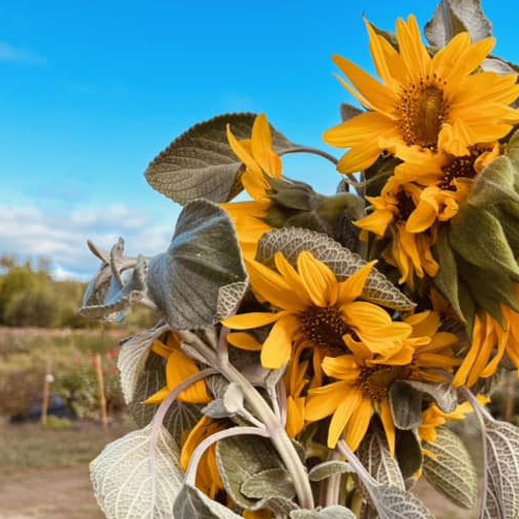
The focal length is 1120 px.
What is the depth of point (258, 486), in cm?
84.5
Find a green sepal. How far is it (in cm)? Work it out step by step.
Position in the image: (447, 272)
Opposite edges: (439, 225), (462, 321)
Size in pixels = √((462 - 439)² + (321 - 225)²) = 99 px
Real size ≈ 6.9 cm
Depth = focal length × real size / size in pixels = 1120 × 6.9 / 99 = 78.1 cm
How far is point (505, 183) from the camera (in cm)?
74.4
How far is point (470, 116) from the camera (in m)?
0.78
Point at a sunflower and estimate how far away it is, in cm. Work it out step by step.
Position in the image: (423, 100)
Opposite edges: (326, 133), (516, 82)
Size in pixels = √((516 - 326)² + (133 - 82)²) = 197 px
Real size ≈ 14.4 cm
Depth = focal length × real size / size in pixels = 1120 × 14.4 / 197 = 81.9 cm
